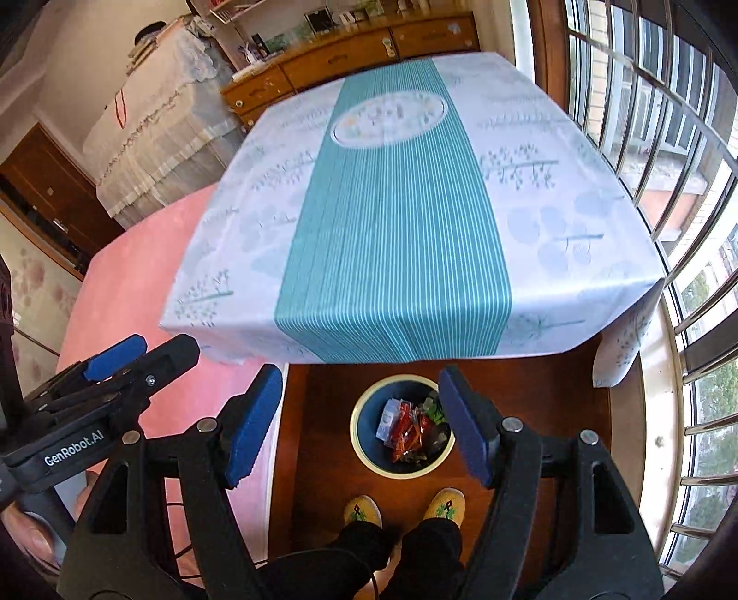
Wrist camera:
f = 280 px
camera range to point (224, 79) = 110 centimeters
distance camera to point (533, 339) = 27 centimeters
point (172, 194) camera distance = 149 centimeters
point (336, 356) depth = 35 centimeters
